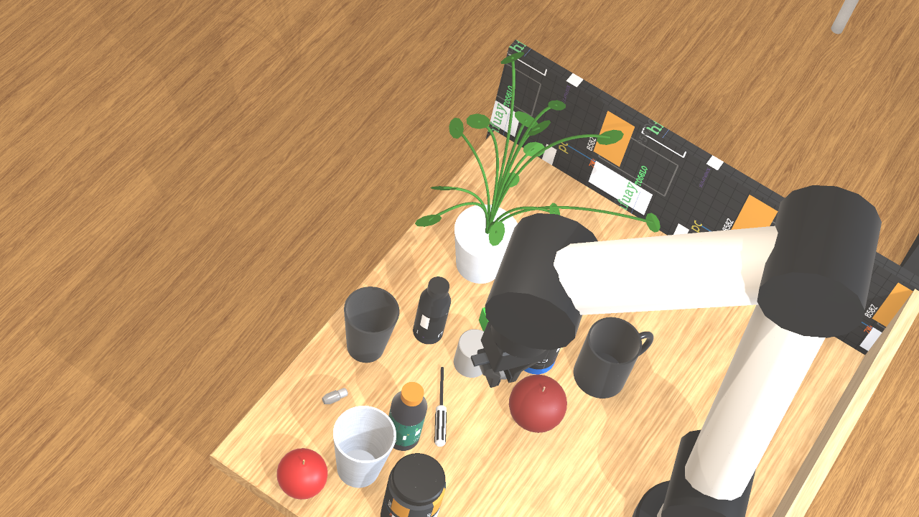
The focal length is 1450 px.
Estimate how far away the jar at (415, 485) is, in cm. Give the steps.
Physical size: about 7.4 cm
Edge pixels: (387, 485), (445, 485)
Apparent size = 445 - 387 = 58 px
Depth = focal length * physical size / apparent size = 1450 * 7.4 / 58 = 185.0 cm
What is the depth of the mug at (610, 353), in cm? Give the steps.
Physical size: about 12.0 cm
Edge pixels: (590, 395), (627, 322)
Apparent size = sqrt((627 - 590)^2 + (395 - 322)^2) = 82 px
Depth = focal length * physical size / apparent size = 1450 * 12.0 / 82 = 212.2 cm
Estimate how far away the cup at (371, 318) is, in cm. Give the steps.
Physical size: about 10.9 cm
Edge pixels: (371, 286), (371, 361)
Apparent size = 361 - 286 = 75 px
Depth = focal length * physical size / apparent size = 1450 * 10.9 / 75 = 210.7 cm
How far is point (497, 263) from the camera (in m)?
2.123
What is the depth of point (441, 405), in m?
2.049
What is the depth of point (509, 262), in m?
1.595
